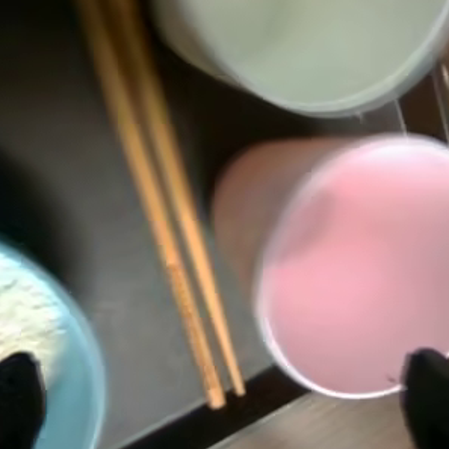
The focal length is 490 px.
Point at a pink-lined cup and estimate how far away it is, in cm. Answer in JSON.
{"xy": [393, 277], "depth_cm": 16.6}
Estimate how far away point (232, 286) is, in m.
0.217
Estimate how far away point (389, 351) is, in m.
0.152
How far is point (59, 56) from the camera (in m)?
0.177
